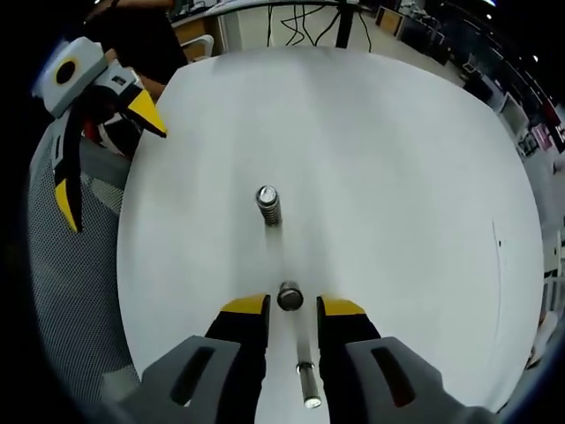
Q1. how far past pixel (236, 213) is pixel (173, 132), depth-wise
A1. 3.4 cm

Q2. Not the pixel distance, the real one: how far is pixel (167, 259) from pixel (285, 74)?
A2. 31.6 cm

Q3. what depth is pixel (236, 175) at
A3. 18.7 cm

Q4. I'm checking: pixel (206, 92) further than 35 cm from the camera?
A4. no

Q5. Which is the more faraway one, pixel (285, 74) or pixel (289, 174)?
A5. pixel (285, 74)

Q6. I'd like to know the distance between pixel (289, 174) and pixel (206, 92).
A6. 21.7 cm

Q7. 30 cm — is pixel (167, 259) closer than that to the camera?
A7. yes

